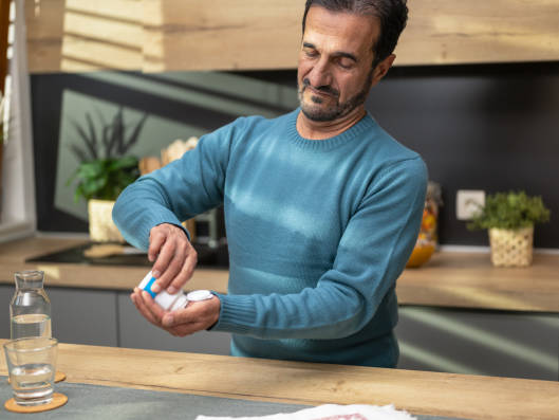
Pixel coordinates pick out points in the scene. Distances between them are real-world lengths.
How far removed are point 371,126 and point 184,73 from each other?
173cm

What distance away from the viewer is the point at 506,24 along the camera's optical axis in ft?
7.70

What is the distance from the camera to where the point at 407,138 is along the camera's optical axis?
286 cm

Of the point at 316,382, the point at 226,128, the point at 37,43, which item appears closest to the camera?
the point at 316,382

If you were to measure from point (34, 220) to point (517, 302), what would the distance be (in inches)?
87.1

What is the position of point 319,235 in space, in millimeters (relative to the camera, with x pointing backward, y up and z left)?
(-1472, -51, -81)

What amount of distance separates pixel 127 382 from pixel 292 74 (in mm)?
1894

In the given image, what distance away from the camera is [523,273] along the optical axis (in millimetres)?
2399

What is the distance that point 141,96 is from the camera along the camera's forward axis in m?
3.18

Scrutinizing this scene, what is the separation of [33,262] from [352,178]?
1602 millimetres

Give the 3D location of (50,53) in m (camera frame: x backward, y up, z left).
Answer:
(-3.06, 0.66, 0.96)

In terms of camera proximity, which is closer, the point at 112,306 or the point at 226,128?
the point at 226,128

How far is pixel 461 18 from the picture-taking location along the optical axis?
238cm

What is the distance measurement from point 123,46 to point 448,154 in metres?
1.38

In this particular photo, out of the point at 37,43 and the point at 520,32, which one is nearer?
the point at 520,32

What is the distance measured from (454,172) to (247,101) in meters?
0.89

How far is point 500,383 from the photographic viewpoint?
50.6 inches

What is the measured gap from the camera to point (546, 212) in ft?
8.42

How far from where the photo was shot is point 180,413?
3.82ft

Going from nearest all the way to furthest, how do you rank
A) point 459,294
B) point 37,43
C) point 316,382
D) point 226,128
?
point 316,382 → point 226,128 → point 459,294 → point 37,43

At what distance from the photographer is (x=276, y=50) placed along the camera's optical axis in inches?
101

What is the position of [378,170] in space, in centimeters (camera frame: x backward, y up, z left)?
(-145, 8, -20)

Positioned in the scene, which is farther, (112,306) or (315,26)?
(112,306)
